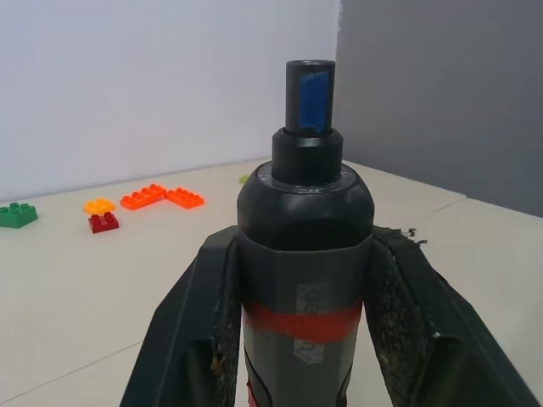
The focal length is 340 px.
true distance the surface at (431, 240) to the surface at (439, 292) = 0.387 m
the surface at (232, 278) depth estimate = 0.075 m
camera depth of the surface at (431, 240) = 0.413 m
